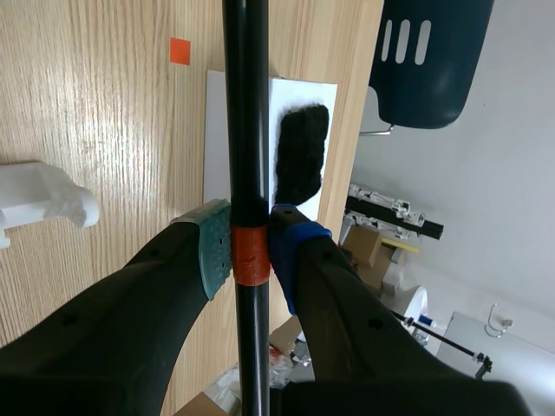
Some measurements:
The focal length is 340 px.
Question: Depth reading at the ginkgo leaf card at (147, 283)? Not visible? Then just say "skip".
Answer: skip

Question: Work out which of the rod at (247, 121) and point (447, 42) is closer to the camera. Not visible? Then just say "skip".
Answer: The rod at (247, 121)

